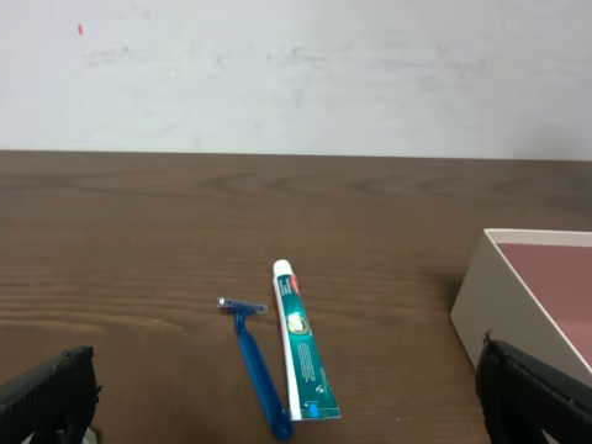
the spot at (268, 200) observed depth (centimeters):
49.4
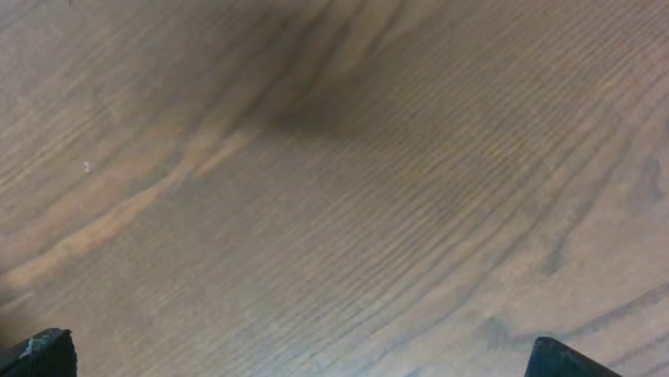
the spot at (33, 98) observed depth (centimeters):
33.2
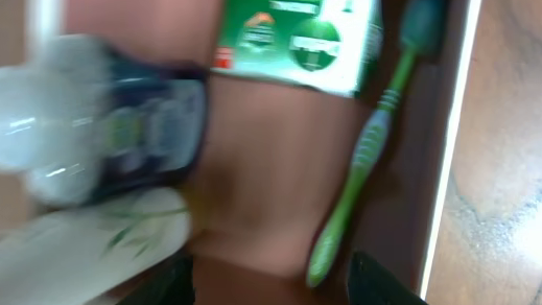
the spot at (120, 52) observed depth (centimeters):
15.6
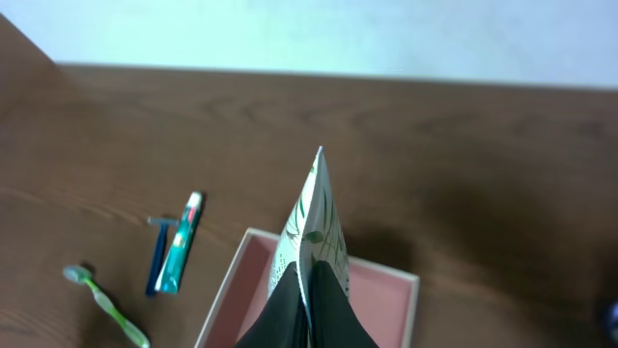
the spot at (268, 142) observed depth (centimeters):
53.1
